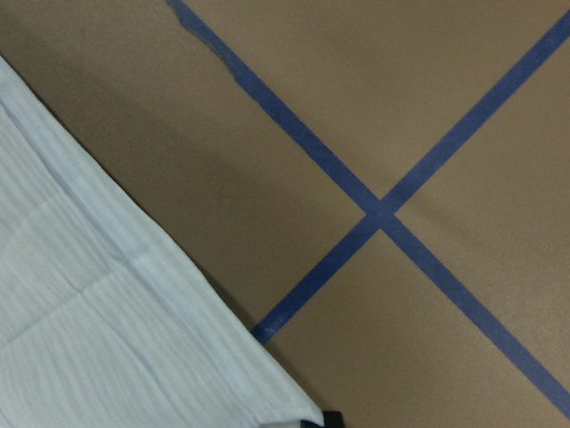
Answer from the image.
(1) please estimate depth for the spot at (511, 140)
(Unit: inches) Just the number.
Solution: 8.3
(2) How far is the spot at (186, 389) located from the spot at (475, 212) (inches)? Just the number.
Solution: 6.7
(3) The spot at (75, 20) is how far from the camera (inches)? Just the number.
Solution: 8.4
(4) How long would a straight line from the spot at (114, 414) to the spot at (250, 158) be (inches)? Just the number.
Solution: 5.7
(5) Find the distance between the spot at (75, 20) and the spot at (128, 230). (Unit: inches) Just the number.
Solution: 4.4
